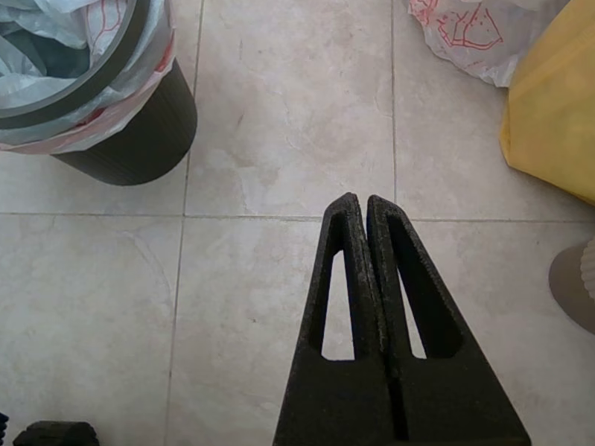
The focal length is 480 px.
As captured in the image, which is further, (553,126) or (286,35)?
(286,35)

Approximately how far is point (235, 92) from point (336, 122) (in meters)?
0.160

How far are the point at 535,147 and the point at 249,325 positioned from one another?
0.440 meters

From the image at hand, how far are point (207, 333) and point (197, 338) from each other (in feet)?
0.046

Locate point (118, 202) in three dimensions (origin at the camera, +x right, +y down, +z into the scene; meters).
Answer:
(-0.256, -0.029, 0.712)

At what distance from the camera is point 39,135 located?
1.554 feet

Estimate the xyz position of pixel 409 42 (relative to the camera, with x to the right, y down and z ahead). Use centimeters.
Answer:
(17.2, -27.7, 72.9)

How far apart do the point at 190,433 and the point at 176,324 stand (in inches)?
5.60

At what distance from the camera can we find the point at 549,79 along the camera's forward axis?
0.561 meters

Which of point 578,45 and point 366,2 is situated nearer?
point 578,45

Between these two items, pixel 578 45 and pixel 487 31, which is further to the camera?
pixel 487 31

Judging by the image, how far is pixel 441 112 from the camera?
69.9 centimetres

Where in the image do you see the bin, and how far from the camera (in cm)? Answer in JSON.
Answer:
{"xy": [146, 138], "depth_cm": 59.8}

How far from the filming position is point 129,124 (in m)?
0.547

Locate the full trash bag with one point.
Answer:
[473, 13]

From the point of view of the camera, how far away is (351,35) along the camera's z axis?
744 millimetres

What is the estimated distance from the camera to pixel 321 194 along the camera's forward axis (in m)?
0.689

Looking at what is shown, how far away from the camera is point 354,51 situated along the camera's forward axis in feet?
2.415

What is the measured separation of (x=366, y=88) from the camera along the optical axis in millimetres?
719
